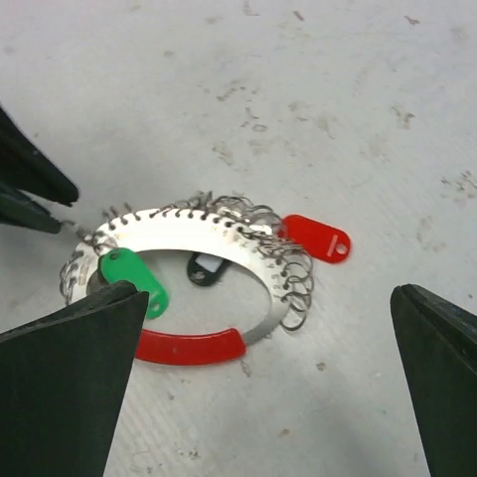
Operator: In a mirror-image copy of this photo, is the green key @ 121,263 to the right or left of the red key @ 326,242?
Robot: Right.
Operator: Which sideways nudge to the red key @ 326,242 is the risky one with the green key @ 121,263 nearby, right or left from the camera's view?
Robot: Left.
